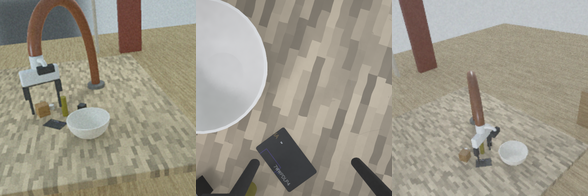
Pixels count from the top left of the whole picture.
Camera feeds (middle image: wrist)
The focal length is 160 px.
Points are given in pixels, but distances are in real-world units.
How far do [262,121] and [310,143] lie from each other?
8.1 cm

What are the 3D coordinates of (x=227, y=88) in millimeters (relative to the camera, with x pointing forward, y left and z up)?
(242, 99, 14)

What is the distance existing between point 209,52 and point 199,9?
0.200 ft

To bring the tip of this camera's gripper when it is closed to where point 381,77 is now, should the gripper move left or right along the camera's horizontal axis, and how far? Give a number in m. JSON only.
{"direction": "right", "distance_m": 0.119}

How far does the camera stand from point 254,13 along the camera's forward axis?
0.796 ft

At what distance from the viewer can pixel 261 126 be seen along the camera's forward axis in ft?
0.810

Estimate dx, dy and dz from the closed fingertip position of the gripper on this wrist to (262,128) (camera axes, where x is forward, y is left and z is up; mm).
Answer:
(84, 59, 17)

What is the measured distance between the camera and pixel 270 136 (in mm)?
247

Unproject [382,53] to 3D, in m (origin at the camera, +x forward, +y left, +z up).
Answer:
(0.242, -0.132, 0.065)

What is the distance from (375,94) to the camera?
0.244 metres

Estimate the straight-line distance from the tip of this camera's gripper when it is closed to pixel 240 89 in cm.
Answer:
14.1

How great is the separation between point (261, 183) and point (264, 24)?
240mm

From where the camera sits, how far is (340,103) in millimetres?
245

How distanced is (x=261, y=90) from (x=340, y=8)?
17.4cm

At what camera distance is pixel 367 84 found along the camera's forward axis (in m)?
0.244

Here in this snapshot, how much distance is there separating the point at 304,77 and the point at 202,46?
15.3cm

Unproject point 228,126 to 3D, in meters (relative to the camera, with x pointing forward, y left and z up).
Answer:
(0.182, 0.073, -0.032)

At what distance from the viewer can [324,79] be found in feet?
0.801

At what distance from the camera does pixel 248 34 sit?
0.209 metres

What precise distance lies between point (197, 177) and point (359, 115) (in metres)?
0.265

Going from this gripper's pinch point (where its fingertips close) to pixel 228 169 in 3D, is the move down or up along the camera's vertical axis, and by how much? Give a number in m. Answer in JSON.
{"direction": "down", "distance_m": 0.045}

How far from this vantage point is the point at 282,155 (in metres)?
0.247
